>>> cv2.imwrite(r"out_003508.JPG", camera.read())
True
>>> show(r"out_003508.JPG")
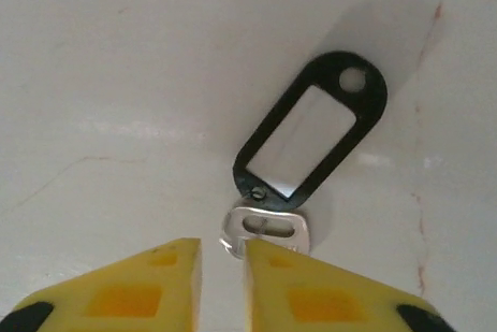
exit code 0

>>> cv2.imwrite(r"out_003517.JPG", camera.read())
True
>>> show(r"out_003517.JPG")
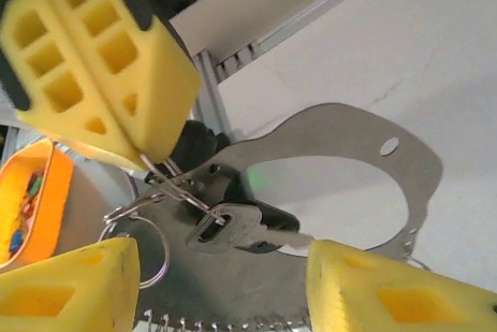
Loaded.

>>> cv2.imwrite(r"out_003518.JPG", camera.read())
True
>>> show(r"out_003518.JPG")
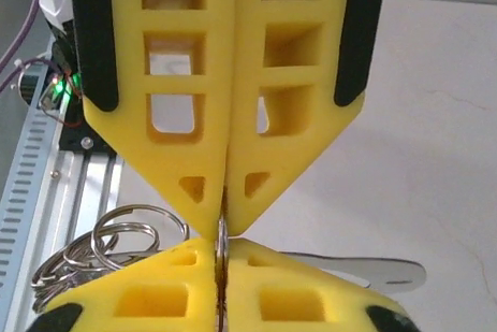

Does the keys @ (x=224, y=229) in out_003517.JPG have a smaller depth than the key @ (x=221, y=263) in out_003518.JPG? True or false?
false
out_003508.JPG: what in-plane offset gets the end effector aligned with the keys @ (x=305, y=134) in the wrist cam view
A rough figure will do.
right by 0.02 m and up by 0.02 m
